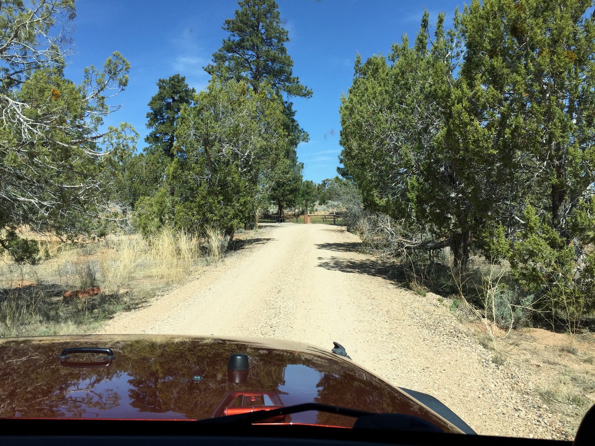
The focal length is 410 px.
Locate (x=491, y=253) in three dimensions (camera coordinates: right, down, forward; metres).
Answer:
(3.99, 0.62, 8.45)

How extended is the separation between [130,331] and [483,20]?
9923 millimetres

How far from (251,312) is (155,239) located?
6999 mm

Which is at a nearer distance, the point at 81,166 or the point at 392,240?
the point at 81,166

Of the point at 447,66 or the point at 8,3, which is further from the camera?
the point at 447,66

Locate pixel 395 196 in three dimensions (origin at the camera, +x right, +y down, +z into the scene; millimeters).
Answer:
(3122, -838, 13016)

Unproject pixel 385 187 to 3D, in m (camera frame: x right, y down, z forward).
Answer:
(3.00, -1.19, 13.91)

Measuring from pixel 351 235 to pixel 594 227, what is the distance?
70.5ft

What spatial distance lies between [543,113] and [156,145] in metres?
36.4

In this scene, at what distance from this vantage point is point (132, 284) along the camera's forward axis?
463 inches

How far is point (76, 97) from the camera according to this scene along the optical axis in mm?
7812

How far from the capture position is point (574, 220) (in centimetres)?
729

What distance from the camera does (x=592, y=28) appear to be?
7656mm

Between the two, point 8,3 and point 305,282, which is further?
point 305,282

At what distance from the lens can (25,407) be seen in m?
1.68

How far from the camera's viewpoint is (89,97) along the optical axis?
8281 mm

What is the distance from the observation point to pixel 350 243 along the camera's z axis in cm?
2278

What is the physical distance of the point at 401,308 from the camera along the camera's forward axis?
29.2 feet

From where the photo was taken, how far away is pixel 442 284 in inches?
433

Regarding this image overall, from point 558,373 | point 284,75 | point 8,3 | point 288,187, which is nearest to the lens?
point 558,373

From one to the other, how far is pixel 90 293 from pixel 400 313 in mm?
7447

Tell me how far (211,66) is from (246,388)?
34.0 meters

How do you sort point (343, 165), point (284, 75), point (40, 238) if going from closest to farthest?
point (40, 238)
point (343, 165)
point (284, 75)
